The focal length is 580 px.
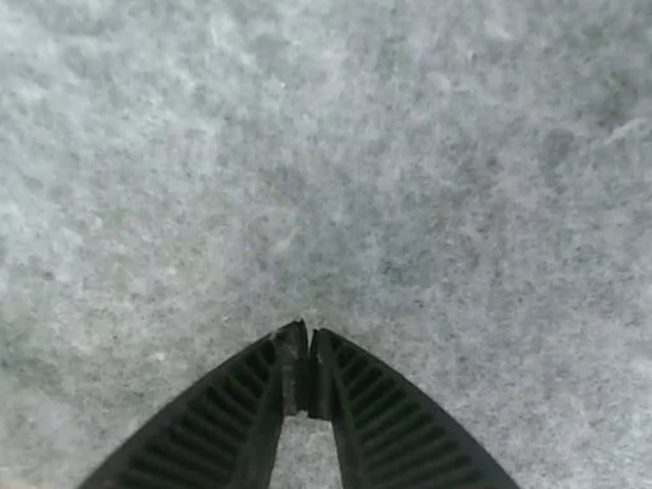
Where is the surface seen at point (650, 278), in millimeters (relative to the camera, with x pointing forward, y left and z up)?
(127, -71, -7)

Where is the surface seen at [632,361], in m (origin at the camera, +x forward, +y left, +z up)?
(0.134, -0.071, -0.027)

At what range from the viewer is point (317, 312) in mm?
126

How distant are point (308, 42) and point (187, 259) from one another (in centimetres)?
4.9

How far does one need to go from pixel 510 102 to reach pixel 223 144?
56 mm

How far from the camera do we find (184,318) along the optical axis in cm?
12.4

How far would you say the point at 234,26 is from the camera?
105 mm

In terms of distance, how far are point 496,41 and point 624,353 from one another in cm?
7.7

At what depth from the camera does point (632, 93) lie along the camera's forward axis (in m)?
0.113

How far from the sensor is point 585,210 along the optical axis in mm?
121

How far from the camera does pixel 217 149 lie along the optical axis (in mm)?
112

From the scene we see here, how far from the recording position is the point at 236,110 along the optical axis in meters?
0.110

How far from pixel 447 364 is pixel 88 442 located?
0.276 feet

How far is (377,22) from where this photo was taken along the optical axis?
10.6 centimetres

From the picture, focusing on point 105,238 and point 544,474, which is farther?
point 544,474

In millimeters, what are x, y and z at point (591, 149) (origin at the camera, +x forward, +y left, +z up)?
(116, -54, 19)

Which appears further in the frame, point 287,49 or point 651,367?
point 651,367

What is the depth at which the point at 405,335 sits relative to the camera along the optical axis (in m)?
0.129

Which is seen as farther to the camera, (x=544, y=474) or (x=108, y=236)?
(x=544, y=474)

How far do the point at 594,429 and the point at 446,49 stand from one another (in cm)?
9.7

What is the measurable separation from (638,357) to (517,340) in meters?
0.030
